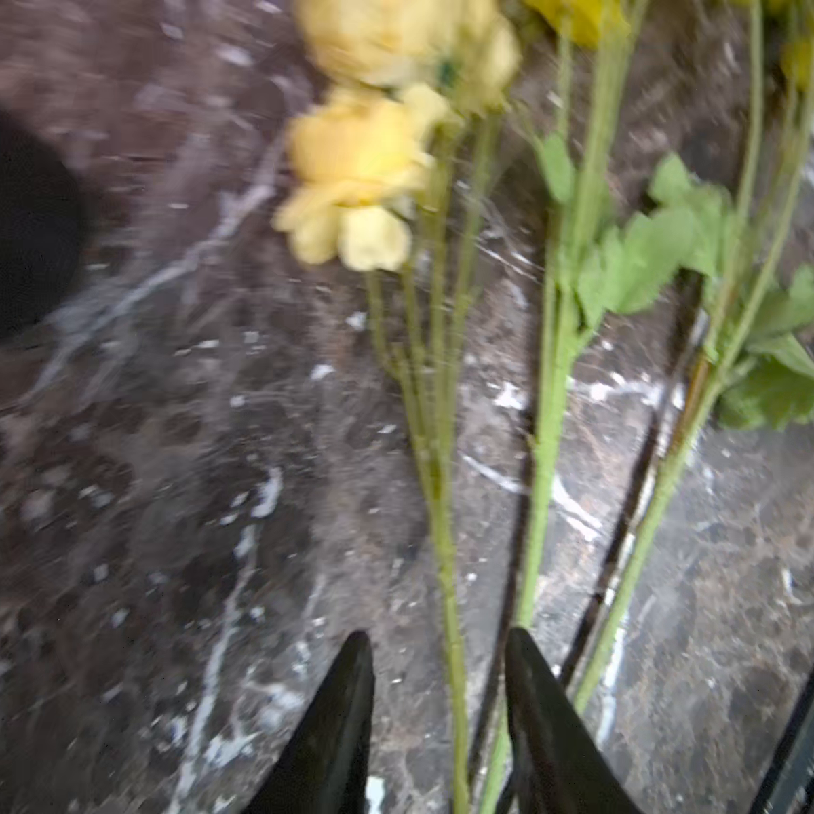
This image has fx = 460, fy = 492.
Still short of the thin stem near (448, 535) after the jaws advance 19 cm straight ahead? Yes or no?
no
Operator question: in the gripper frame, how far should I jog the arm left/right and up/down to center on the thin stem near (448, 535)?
right by 0.6 cm; down by 5.8 cm
